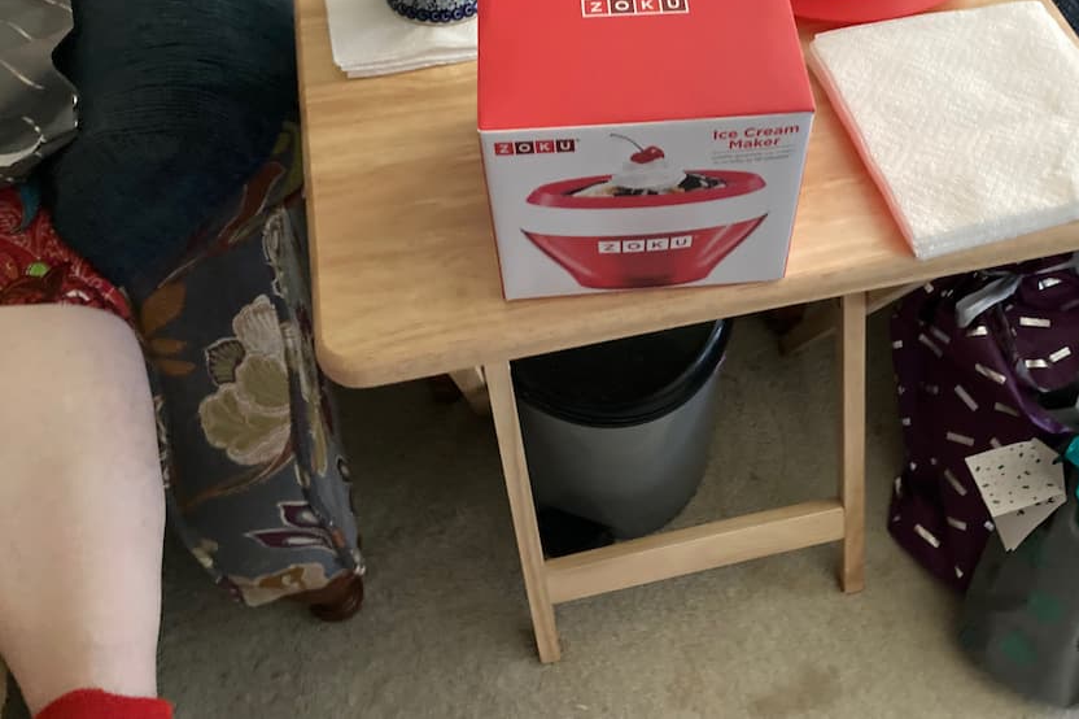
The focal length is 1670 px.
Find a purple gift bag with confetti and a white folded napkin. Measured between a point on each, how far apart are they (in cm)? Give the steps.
Purple gift bag with confetti: at (978, 392), depth ~ 128.4 cm
White folded napkin: at (984, 123), depth ~ 100.9 cm
Gap in the image plane ~ 19.5 cm
Depth gap = 128.4 - 100.9 = 27.5 cm
Straight-line distance = sqrt(gap in the image plane**2 + depth gap**2) = sqrt(19.5**2 + 27.5**2) = 33.7 cm
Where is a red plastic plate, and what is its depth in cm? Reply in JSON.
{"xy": [853, 4], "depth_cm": 107.6}
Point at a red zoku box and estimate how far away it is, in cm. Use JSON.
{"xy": [640, 100], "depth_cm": 87.0}
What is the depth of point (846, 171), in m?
1.001
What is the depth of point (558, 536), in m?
1.362
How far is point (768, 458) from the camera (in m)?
1.451
